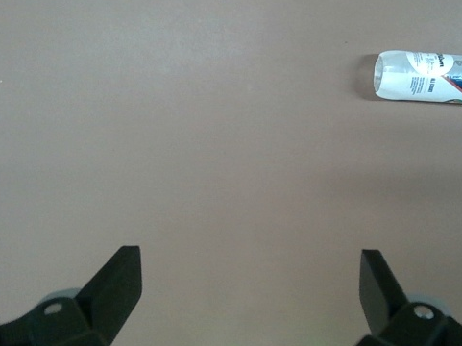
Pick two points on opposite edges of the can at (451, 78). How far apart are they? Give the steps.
Actual span ≈ 7.0 cm
Edge pixels: (450, 102), (453, 55)
Apparent span = √((453 - 450)² + (102 - 55)²) = 47 px
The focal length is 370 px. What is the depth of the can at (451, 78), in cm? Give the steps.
Distance = focal length × actual span / apparent span = 370 × 7.0 / 47 = 55.1 cm
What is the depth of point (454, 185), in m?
0.64
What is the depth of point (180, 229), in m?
0.67
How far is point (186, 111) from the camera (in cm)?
64.3
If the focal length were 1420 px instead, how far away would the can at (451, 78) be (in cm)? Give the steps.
Distance = focal length × actual span / apparent span = 1420 × 7.0 / 47 = 211.5 cm
